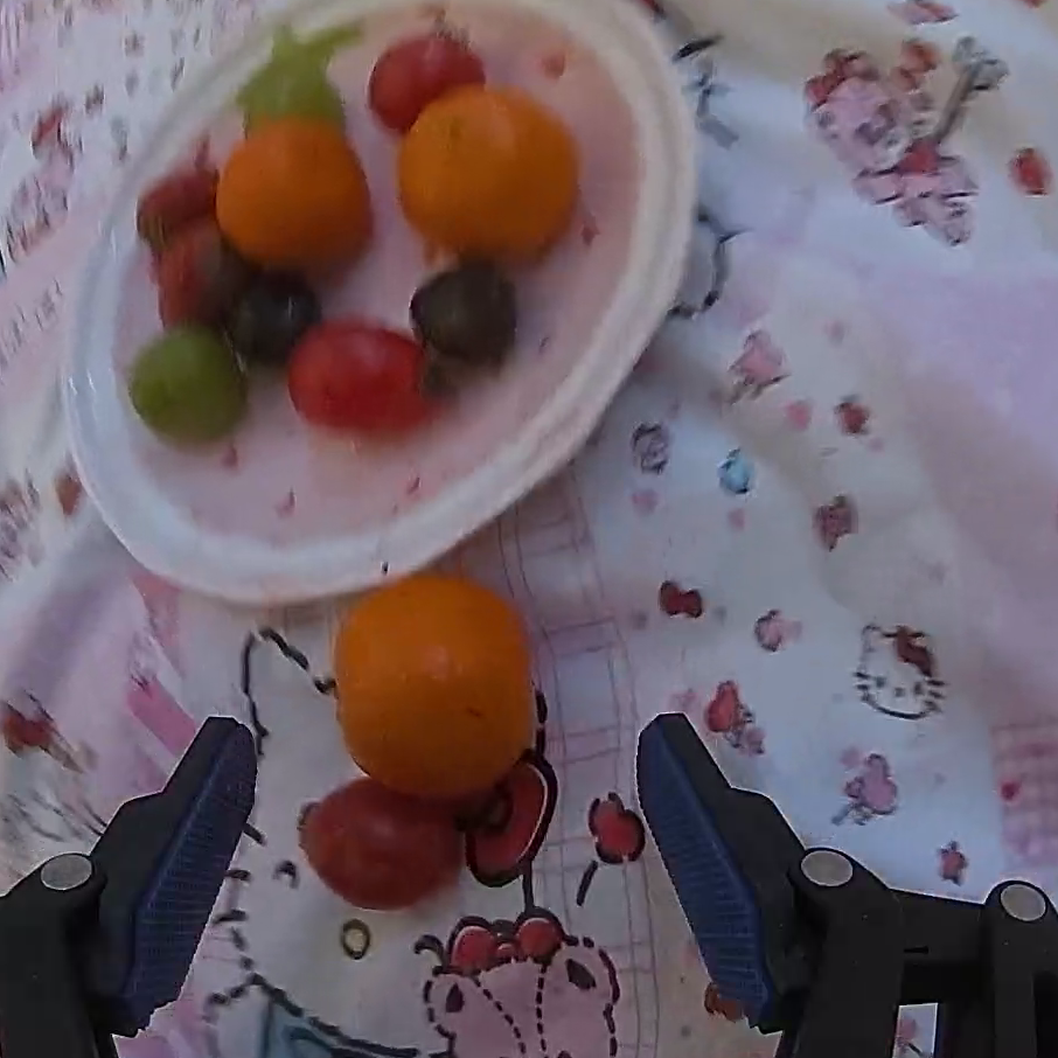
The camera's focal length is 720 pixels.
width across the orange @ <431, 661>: 4 centimetres
